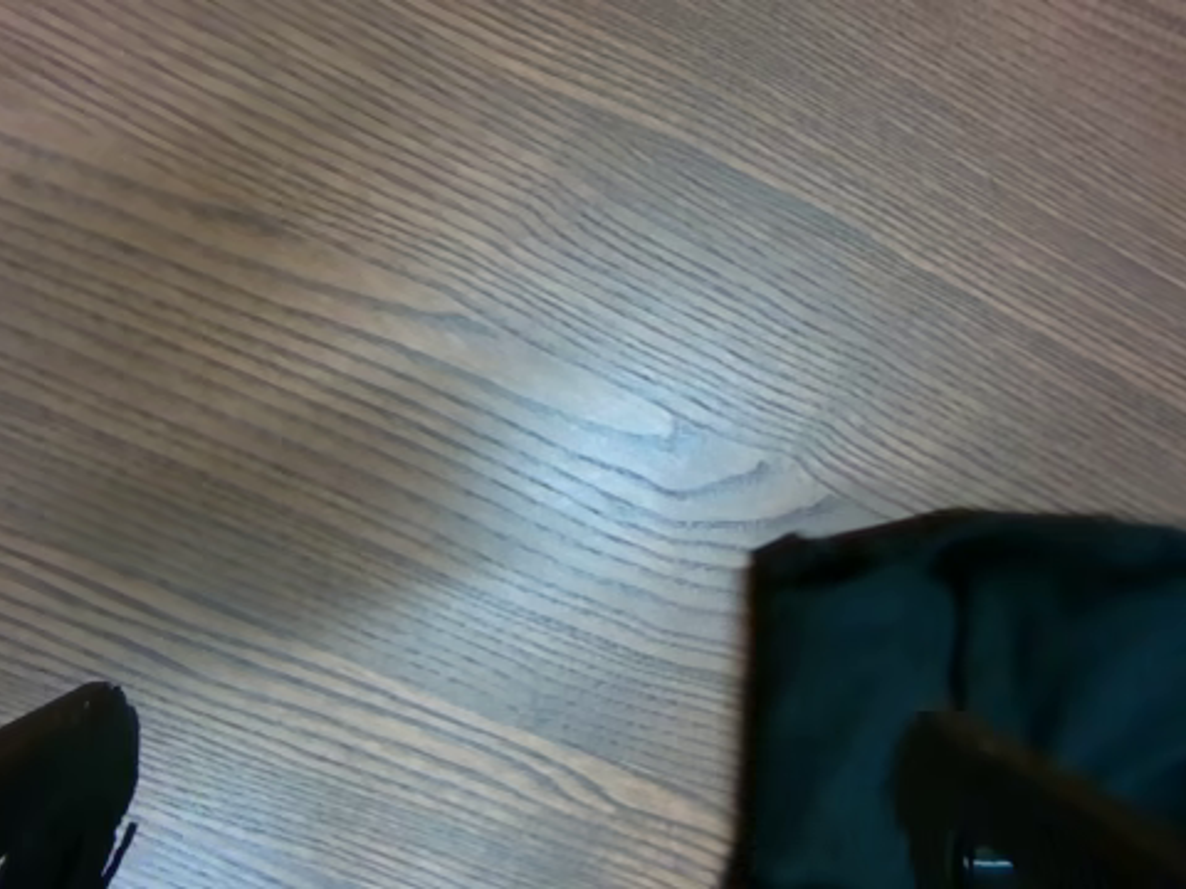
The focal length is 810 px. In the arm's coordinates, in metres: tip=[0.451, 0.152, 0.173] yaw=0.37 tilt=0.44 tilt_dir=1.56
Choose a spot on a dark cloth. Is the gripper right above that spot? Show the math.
Dark cloth: at (1103, 630)
Going straight down, the gripper lands at: (426, 521)
Offset right in the image: about 0.263 m
Offset up in the image: about -0.045 m
Image right, in the arm's axes = (cos(yaw), sin(yaw)) = (cos(0.37), sin(0.37)) = (0.932, 0.362)
Image up, in the arm's axes = (-sin(yaw), cos(yaw)) = (-0.362, 0.932)
Move = offset right * image right + offset up * image up = 0.263 * (0.932, 0.362) + (-0.045) * (-0.362, 0.932) = (0.261, 0.053) m
Goal = tip + move = (0.451, 0.152) + (0.261, 0.053) = (0.712, 0.205) m
Distance to move = sqrt(0.261^2 + 0.053^2) = 0.266 m
Lined up (within 0.02 m)? 0.266 >= 0.02, so no
